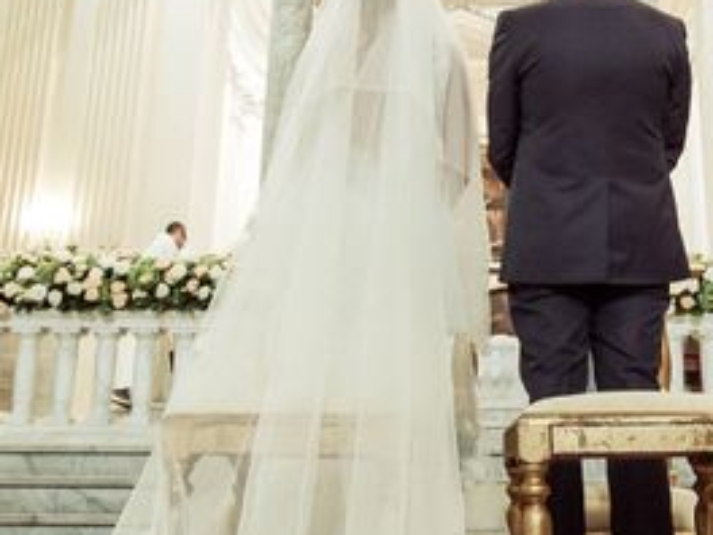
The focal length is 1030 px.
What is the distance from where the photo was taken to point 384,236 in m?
2.02

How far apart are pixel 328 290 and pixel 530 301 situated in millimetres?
888

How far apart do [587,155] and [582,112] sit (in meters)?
0.12

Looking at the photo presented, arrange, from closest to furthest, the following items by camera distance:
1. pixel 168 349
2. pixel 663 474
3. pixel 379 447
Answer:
pixel 379 447 → pixel 663 474 → pixel 168 349

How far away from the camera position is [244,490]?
2.11 meters

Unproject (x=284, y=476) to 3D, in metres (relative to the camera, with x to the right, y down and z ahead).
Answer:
(-0.12, 0.37, 1.95)

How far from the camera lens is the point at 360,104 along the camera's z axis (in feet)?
7.44

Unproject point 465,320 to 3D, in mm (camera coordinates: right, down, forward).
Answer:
(254, 119, 2371)

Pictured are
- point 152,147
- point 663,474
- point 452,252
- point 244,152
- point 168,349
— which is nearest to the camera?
point 452,252

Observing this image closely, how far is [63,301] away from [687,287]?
4.50 meters

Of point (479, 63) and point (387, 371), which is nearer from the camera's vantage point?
point (387, 371)

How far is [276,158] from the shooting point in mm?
2233

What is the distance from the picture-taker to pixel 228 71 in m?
13.1

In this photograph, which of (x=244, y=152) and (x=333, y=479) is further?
(x=244, y=152)

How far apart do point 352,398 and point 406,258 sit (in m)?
0.28

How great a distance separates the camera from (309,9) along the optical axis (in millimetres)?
8982

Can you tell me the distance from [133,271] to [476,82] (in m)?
7.98

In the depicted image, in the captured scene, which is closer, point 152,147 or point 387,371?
point 387,371

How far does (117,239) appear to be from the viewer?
1128 centimetres

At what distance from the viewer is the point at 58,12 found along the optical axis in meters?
12.1

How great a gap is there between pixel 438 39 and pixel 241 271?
27.1 inches

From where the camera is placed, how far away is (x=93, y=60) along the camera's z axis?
11861 mm

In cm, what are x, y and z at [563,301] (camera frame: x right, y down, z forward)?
(56, 9, 278)
